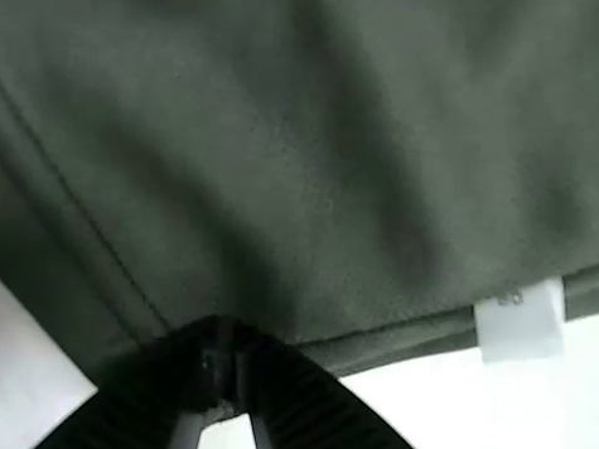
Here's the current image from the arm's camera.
distance camera the spot at pixel (525, 363)
Measure in meters. 0.132 m
What depth would a depth sensor at the camera report for the spot at pixel (491, 355)? Measure in meters. 0.124 m
What is the distance between the camera and the spot at pixel (362, 352)? Measure in meters. 0.119 m
Camera-to-spot at pixel (298, 397) range? Measure in meters. 0.101 m
What's the z-distance of the spot at pixel (172, 242) from the camera? Measure in meters. 0.107 m
